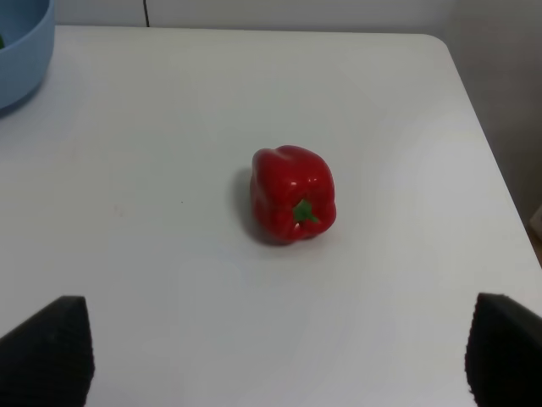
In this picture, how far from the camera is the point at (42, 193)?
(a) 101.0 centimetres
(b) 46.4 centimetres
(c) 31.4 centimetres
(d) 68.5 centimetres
b
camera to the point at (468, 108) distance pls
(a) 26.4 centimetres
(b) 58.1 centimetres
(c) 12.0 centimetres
b
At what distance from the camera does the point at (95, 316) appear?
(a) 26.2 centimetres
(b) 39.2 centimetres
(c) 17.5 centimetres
b
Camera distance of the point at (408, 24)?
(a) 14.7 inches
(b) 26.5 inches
b
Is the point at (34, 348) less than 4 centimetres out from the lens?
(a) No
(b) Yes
a
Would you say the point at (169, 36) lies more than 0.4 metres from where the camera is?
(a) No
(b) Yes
b
